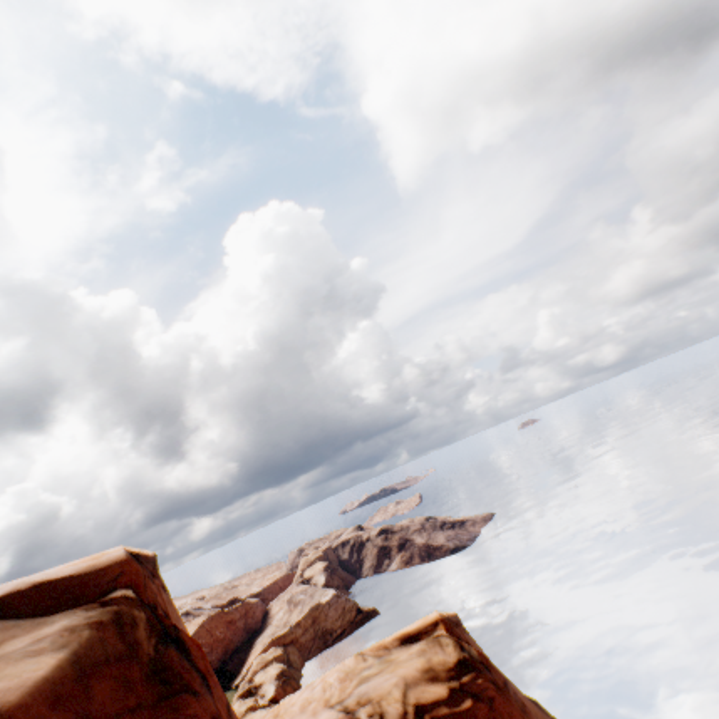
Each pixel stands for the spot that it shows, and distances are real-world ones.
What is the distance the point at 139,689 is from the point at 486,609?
80579mm

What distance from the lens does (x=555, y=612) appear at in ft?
221

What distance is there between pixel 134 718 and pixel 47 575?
332cm

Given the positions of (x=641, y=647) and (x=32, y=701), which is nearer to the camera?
(x=32, y=701)

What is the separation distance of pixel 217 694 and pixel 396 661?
17.3 meters

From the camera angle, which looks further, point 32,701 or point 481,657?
point 481,657

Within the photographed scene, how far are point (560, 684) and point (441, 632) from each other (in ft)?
121

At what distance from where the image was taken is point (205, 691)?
7206mm

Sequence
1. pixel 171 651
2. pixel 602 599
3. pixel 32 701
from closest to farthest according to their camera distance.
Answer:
1. pixel 32 701
2. pixel 171 651
3. pixel 602 599

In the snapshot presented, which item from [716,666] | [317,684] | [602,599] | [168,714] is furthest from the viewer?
[602,599]

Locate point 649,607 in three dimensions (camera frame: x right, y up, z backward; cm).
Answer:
(3146, -2776, -5960)

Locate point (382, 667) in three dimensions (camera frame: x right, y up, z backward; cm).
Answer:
(91, -1337, -2226)

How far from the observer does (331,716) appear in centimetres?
1939

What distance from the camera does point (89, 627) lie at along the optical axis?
23.5ft

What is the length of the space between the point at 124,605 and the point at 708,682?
5299 centimetres

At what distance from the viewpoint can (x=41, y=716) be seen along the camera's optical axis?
566 centimetres

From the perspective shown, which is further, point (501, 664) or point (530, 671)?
point (501, 664)

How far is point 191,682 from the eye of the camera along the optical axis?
712 cm

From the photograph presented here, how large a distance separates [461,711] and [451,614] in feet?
27.1

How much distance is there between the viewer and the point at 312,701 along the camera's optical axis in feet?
69.2

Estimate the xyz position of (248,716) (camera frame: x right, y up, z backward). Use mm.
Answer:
(-14454, -46432, -65309)

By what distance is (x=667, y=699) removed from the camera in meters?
43.7

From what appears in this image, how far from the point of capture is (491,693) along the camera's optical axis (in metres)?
20.1
